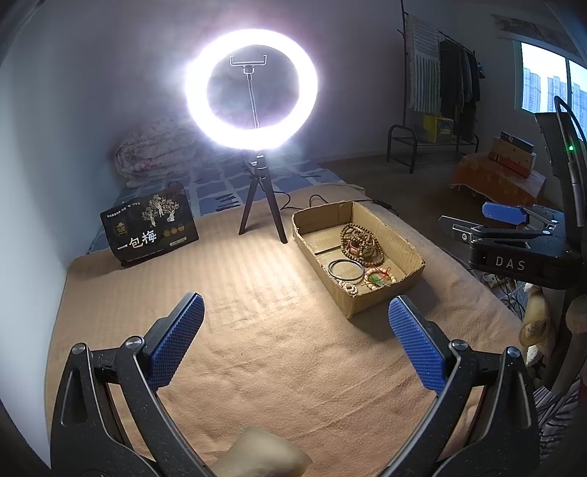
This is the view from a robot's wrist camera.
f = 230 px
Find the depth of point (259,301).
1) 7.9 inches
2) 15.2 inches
2
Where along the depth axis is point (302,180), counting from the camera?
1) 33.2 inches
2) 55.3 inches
1
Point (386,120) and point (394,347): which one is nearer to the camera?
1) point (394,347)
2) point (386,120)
1
